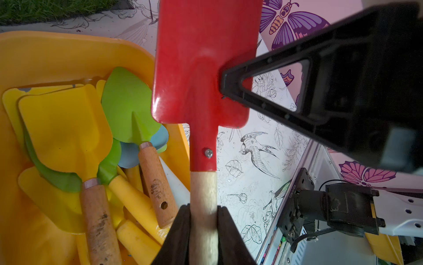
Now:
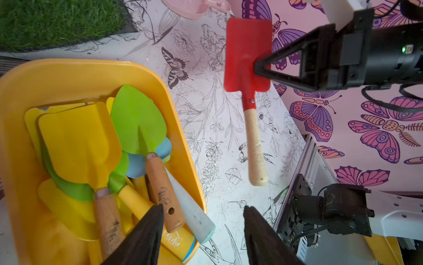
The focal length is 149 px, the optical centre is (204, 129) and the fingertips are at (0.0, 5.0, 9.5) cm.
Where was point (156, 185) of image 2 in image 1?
[149, 176]
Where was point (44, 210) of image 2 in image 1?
[25, 200]
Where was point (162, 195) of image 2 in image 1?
[155, 188]
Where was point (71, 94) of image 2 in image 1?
[56, 75]
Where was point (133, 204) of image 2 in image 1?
[124, 196]
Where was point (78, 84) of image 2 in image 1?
[63, 63]
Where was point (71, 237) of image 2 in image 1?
[56, 230]
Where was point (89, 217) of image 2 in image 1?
[76, 209]
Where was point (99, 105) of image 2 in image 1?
[88, 88]
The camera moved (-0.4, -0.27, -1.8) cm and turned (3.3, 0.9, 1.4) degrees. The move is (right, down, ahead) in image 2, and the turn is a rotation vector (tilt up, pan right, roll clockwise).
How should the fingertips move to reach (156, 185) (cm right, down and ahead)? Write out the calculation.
Same point in image 1: (149, 176)
Lens distortion: small
Corrected for the turn = (149, 176) rotated by (-3.3, -0.9, -1.4) degrees = (146, 187)
Shift in x = 146 - 156 = -10 px
Pixels from centre = 146 - 204 = -58 px
Depth = (focal length * move right - pixels from centre * move ahead) / shift = (149 * (-0.4) - (-58) * (-1.8)) / (-10) = (-59.6 - 104.4) / (-10) = -164 / (-10) = 16.4 cm
Right of the camera ≈ -5.3 cm
Down from the camera ≈ 5.7 cm
From the fingertips = (right, down, depth) - fingertips = (-5.3, 5.7, 16.4) - (0.0, 5.0, 9.5) = (-5.3, 0.7, 6.9) cm
Would closing now pinch that exact spot? no
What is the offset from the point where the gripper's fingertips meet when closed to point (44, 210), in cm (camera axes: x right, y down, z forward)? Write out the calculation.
Same point in image 1: (25, 200)
Lens distortion: small
Corrected for the turn = (25, 200) rotated by (-3.3, -0.9, -1.4) degrees = (15, 217)
Shift in x = 15 - 44 = -29 px
Pixels from centre = 15 - 204 = -189 px
Depth = (focal length * move right - pixels from centre * move ahead) / shift = (149 * (-0.4) - (-189) * (-1.8)) / (-29) = (-59.6 - 340.2) / (-29) = -399.8 / (-29) = 13.8 cm
Right of the camera ≈ -14.9 cm
Down from the camera ≈ 7.0 cm
From the fingertips = (right, down, depth) - fingertips = (-14.9, 7.0, 13.8) - (0.0, 5.0, 9.5) = (-14.9, 2.0, 4.3) cm
Would closing now pinch that exact spot? no
